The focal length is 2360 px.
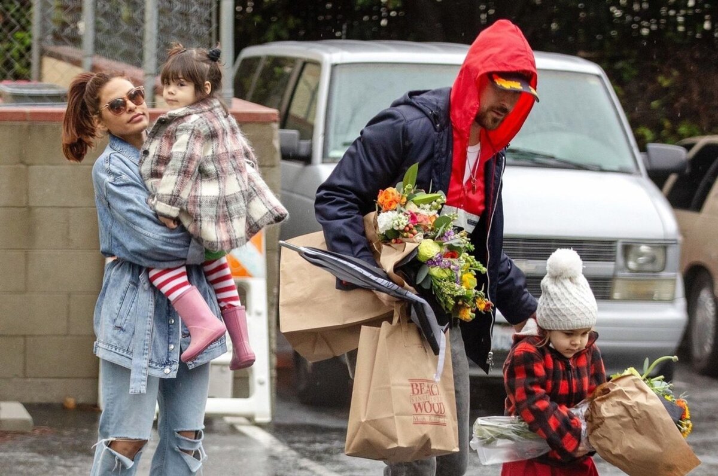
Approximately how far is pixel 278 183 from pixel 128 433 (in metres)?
5.52

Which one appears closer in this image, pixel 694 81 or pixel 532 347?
pixel 532 347

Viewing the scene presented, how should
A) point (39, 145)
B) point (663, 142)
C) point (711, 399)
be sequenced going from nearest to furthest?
point (39, 145)
point (711, 399)
point (663, 142)

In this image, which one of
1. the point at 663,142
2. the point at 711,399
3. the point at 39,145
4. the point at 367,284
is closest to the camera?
the point at 367,284

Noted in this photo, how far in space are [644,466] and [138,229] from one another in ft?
6.03

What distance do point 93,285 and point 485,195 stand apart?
18.1 feet

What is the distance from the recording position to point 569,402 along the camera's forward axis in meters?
8.09

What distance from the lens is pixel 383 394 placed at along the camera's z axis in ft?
22.9

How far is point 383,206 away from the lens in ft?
23.8

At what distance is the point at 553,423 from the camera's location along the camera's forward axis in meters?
7.80

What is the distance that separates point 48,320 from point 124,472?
5.53 meters

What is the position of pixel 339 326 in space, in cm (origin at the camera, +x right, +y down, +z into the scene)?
(-6, 28, 736)

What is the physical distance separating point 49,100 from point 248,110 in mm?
1569

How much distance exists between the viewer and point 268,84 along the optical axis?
18.0 metres

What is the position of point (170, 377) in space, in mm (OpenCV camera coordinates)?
(-615, 456, 7695)

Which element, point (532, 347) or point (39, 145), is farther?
point (39, 145)

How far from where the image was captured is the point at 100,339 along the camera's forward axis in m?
7.56

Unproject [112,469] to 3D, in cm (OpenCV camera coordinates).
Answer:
(-80, 75, 762)

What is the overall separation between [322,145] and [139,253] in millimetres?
7277

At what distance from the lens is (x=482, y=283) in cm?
822

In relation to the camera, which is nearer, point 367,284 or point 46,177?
point 367,284

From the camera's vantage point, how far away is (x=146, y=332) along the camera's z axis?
7.52 m

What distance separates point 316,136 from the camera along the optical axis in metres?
14.8
